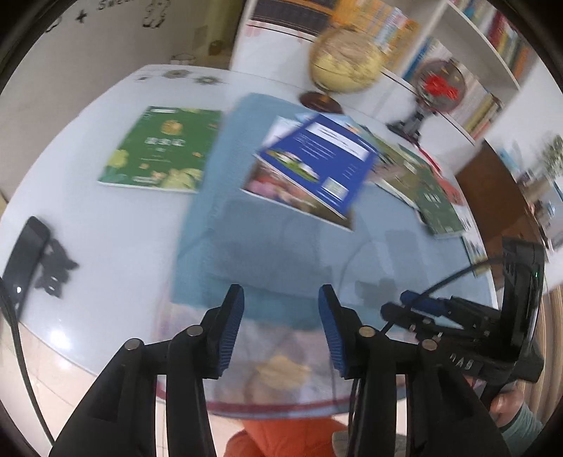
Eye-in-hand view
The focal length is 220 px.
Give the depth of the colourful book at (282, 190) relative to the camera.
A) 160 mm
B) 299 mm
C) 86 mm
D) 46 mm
B

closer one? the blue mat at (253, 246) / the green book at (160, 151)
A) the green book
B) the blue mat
B

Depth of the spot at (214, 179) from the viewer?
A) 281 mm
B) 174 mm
A

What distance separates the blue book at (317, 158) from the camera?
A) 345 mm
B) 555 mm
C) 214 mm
A

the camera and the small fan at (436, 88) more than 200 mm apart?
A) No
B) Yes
B

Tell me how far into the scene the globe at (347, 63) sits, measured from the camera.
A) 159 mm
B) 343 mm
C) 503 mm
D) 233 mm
B

